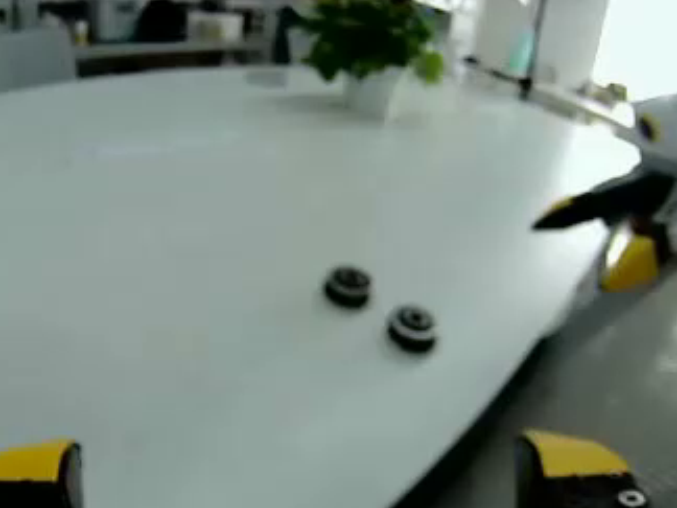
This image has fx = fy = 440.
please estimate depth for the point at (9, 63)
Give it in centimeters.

Its depth is about 93.5cm.

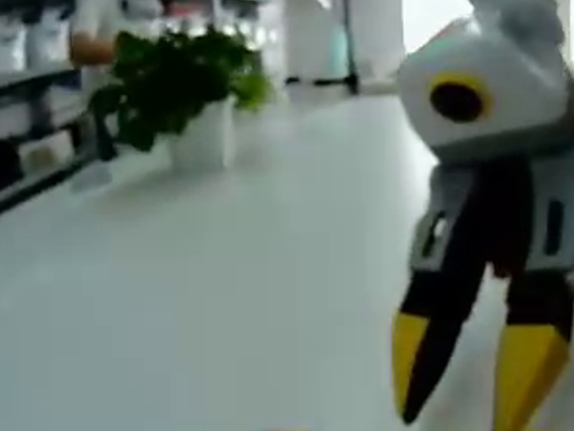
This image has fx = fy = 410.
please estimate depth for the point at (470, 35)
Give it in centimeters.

Its depth is about 14.0cm.

